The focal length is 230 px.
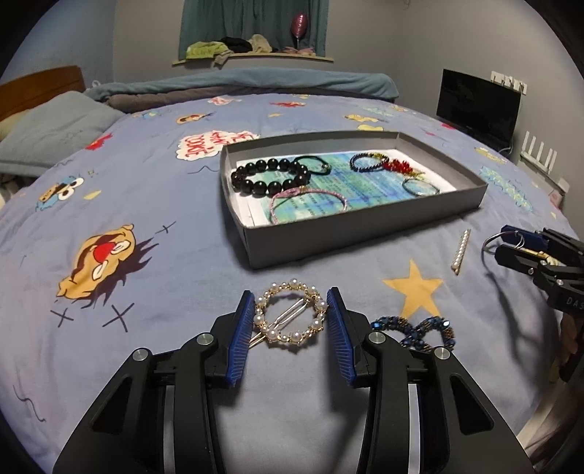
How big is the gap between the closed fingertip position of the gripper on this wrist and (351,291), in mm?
39

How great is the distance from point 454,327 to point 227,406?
0.150m

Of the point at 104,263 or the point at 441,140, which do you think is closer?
the point at 104,263

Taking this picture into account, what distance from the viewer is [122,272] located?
133mm

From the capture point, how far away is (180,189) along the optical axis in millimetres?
226

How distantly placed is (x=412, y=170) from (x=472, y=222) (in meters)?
0.125

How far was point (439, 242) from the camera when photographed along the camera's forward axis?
172 mm

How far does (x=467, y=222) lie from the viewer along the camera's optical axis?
19.1cm

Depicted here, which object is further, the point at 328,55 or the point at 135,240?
the point at 328,55

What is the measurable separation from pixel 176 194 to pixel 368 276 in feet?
0.673

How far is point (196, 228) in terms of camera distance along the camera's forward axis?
0.582ft

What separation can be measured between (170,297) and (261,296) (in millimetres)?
58

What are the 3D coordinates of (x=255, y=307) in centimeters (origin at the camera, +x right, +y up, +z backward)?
(-2.0, -3.7, -12.0)

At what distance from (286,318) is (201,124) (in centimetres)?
52.1

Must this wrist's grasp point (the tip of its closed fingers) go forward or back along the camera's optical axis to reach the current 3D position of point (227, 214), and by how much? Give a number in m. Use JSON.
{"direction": "forward", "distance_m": 0.063}

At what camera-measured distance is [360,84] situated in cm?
101.0

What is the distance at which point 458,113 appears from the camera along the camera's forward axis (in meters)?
1.122

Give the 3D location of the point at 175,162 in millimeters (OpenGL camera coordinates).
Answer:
(-170, 114, -284)

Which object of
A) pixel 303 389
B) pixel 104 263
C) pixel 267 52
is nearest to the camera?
pixel 303 389

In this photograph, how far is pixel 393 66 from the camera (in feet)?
5.662

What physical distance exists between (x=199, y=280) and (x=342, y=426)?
120mm

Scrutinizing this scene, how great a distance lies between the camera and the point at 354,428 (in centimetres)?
7.8

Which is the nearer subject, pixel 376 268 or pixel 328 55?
pixel 376 268

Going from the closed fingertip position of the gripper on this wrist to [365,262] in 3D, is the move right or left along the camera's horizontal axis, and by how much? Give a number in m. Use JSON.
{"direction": "right", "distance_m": 0.052}

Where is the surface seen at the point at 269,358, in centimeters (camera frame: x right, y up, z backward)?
(-1.1, -6.0, -10.3)

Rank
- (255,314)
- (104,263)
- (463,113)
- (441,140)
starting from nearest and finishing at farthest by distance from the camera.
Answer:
(255,314) < (104,263) < (441,140) < (463,113)

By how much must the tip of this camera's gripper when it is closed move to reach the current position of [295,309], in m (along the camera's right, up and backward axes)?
(0.002, -0.004, 0.007)
